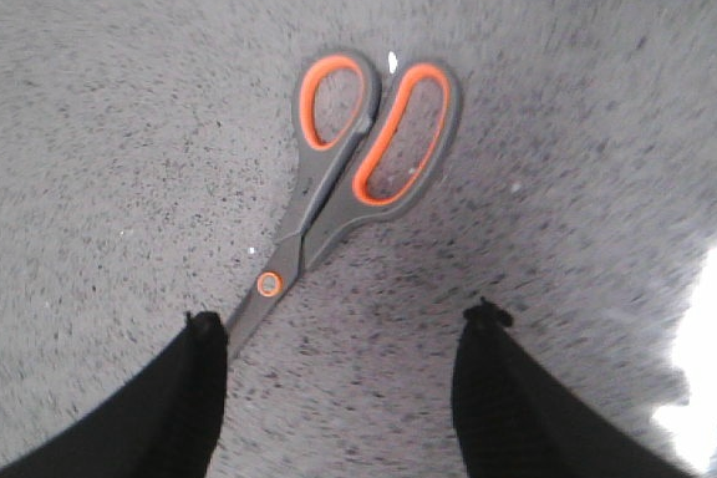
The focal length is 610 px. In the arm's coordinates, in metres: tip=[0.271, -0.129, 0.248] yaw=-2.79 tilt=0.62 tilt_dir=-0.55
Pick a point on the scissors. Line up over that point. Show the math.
Scissors: at (332, 201)
Spot straight below the gripper: (471, 310)
Offset right in the image ~ -0.058 m
Offset up in the image ~ 0.043 m
Image right, in the arm's axes = (cos(yaw), sin(yaw)) = (cos(-2.79), sin(-2.79)) = (-0.939, -0.344)
Image up, in the arm's axes = (-sin(yaw), cos(yaw)) = (0.344, -0.939)
Move = offset right * image right + offset up * image up = -0.058 * (-0.939, -0.344) + 0.043 * (0.344, -0.939) = (0.069, -0.020) m
Target = tip + move = (0.271, -0.129) + (0.069, -0.020) = (0.340, -0.149) m
Distance to move = sqrt(0.069**2 + (-0.020)**2) = 0.072 m
Lined up before the move (within 0.02 m)? 0.072 >= 0.02, so no
